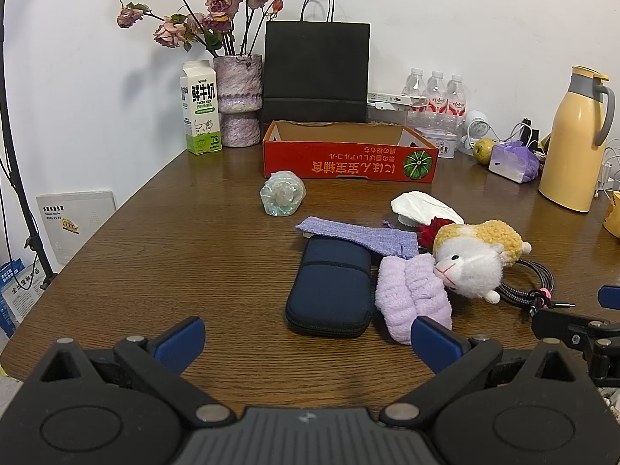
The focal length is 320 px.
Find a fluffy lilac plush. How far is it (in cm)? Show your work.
Location: (409, 291)
Opposite edges: (377, 308), (443, 283)
Size in pixels = √((443 − 377)² + (308 − 283)²) = 71 px
Actual size ≈ 5.8 cm
Depth = focal length × actual size / size in pixels = 320 × 5.8 / 71 = 26.1 cm
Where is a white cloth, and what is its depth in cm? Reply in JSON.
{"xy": [414, 207], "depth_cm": 42.2}
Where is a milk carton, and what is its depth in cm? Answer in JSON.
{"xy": [198, 84], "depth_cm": 67.3}
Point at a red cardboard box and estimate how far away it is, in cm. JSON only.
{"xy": [388, 153], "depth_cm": 56.3}
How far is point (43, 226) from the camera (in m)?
1.045
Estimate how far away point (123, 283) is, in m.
0.316
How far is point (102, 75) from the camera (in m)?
0.780
